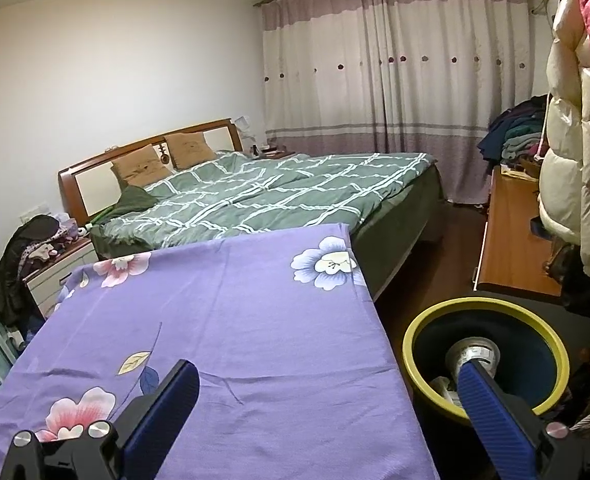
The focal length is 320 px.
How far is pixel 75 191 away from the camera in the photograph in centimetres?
197.8

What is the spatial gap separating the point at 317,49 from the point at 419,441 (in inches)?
141.31

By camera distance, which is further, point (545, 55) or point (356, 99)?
point (356, 99)

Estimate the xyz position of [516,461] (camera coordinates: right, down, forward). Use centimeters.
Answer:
(5.7, 5.7, 5.1)

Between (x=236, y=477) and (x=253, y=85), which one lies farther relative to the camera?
(x=253, y=85)

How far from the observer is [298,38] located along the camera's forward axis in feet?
9.98

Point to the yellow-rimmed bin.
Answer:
(484,307)

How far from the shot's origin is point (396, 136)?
9.518 ft

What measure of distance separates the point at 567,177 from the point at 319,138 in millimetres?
3211

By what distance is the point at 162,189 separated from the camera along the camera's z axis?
2.19 meters

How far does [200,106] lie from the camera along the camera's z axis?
9.590ft

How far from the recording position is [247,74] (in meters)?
3.30

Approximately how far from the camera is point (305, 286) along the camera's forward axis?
1.452 ft

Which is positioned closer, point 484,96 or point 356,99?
point 484,96

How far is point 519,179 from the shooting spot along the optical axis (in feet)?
4.79

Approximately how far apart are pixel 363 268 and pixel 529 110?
2.12 meters

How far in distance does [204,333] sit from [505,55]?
3151 millimetres

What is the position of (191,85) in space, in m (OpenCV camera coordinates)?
(-1.059, -1.557, 2.772)
